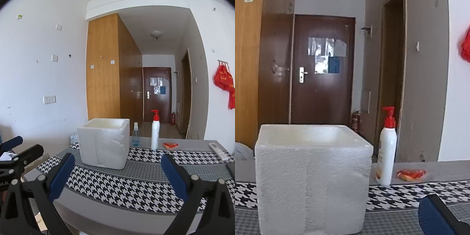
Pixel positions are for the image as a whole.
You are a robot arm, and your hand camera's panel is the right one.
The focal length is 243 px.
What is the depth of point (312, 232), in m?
0.378
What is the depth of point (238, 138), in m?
1.616
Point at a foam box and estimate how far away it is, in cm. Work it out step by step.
Location: (312, 186)
Opposite edges: (255, 181), (369, 181)
Size in pixels = 369 - 255 = 114 px
Physical size ≈ 17.8 cm
Depth = focal length · physical size / size in pixels = 243 · 17.8 / 114 = 37.9 cm
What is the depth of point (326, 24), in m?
3.856
